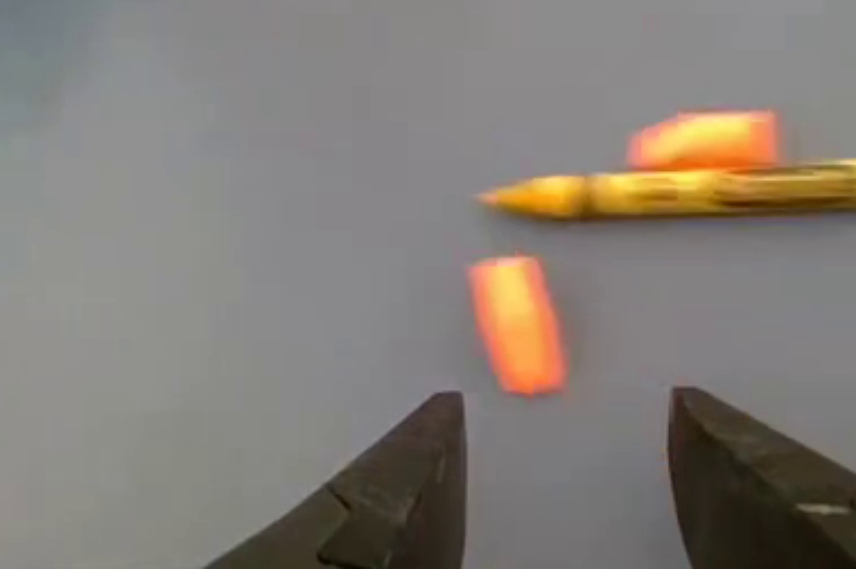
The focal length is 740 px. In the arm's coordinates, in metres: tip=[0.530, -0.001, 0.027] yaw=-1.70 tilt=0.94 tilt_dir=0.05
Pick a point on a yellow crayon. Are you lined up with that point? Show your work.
Yellow crayon: pixel (850, 184)
Going straight down, the gripper lands at: (585, 481)
Offset right in the image ≈ 0.053 m
Offset up in the image ≈ 0.049 m
Image right, in the arm's axes = (cos(yaw), sin(yaw)) = (cos(-1.70), sin(-1.70)) = (-0.129, -0.992)
Image up, in the arm's axes = (-sin(yaw), cos(yaw)) = (0.992, -0.129)
Move = offset right × image right + offset up × image up = 0.053 × (-0.129, -0.992) + 0.049 × (0.992, -0.129) = (0.042, -0.059) m
Target = tip + move = (0.530, -0.001) + (0.042, -0.059) = (0.572, -0.060) m
Distance to move = √(0.042² + (-0.059)²) = 0.072 m
Lined up (within 0.02 m)? 0.072 ≥ 0.02, so no
